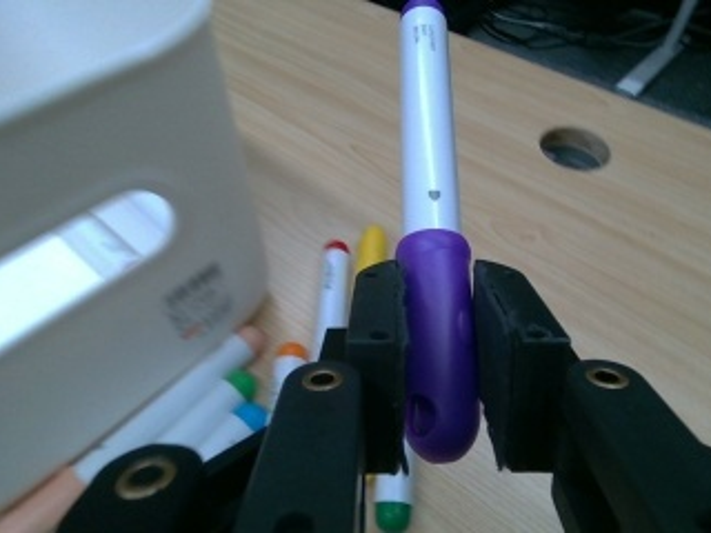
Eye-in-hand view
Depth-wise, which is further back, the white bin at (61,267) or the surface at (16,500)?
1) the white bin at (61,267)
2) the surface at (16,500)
1)
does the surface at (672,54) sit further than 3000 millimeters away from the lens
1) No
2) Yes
1)
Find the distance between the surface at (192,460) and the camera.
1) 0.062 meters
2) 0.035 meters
1)
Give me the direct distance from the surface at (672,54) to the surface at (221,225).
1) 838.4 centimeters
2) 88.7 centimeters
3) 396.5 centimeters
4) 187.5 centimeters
4)
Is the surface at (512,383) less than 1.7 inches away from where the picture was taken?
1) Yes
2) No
2)
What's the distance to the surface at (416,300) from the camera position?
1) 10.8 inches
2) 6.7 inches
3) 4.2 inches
3)
